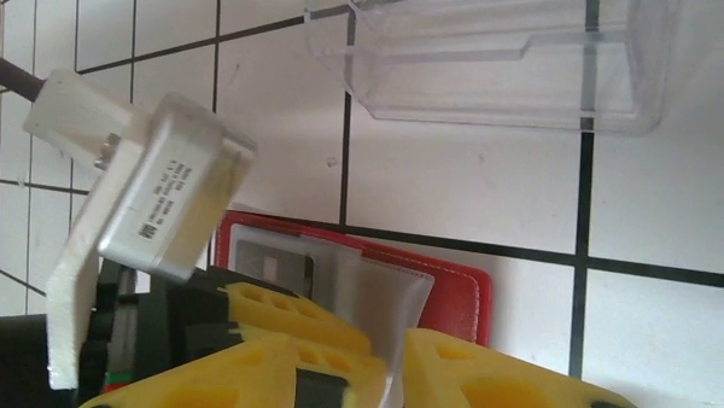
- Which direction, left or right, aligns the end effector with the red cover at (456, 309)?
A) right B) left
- A
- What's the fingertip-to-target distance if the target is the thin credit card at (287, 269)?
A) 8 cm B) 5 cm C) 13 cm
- C
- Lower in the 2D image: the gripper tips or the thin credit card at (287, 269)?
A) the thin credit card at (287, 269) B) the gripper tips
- B
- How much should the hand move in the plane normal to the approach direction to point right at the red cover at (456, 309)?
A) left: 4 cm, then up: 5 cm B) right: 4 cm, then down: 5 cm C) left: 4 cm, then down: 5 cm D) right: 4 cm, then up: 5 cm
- B
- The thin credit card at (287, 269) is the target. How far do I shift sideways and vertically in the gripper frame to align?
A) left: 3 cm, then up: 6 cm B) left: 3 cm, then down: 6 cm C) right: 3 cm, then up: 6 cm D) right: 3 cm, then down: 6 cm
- B
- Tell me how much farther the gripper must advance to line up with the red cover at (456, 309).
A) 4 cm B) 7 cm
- B
